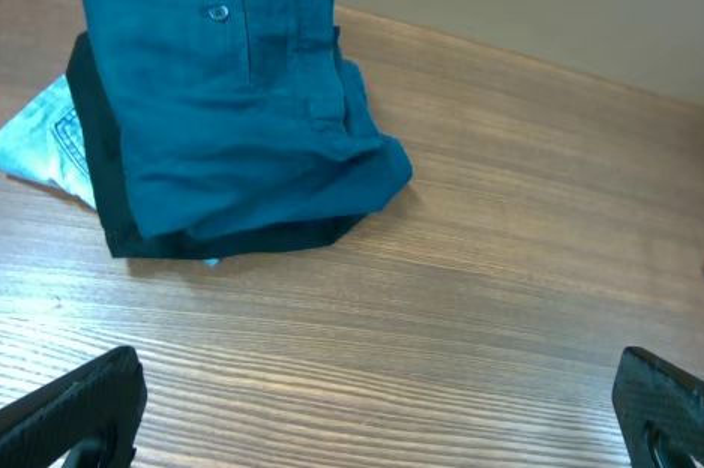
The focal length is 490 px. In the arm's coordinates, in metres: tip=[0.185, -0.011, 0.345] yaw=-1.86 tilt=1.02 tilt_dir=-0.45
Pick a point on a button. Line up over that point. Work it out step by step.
Button: at (218, 11)
Spot straight below the gripper: (266, 462)
Offset right in the image ≈ -0.095 m
Offset up in the image ≈ 0.330 m
Image right, in the arm's axes = (cos(yaw), sin(yaw)) = (cos(-1.86), sin(-1.86)) = (-0.285, -0.958)
Image up, in the arm's axes = (-sin(yaw), cos(yaw)) = (0.958, -0.285)
Move = offset right × image right + offset up × image up = -0.095 × (-0.285, -0.958) + 0.330 × (0.958, -0.285) = (0.343, -0.003) m
Target = tip + move = (0.185, -0.011) + (0.343, -0.003) = (0.528, -0.014) m
Length of the move = √(0.343² + (-0.003)²) = 0.343 m
Lined up before moving (within 0.02 m)? 0.343 ≥ 0.02, so no
